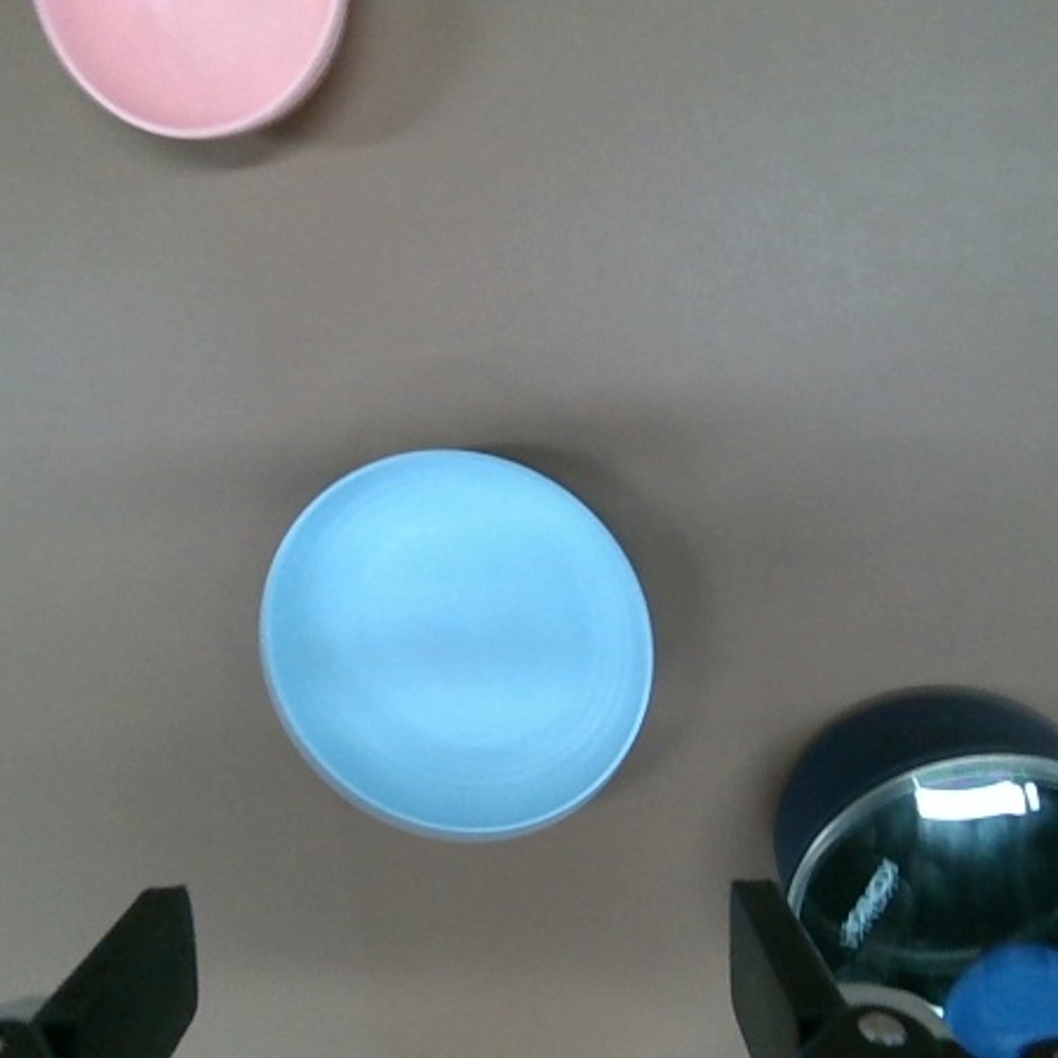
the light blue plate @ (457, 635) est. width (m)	0.199
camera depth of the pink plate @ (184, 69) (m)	0.426
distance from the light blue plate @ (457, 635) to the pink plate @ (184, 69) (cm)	30.3
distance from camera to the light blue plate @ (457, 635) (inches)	18.8
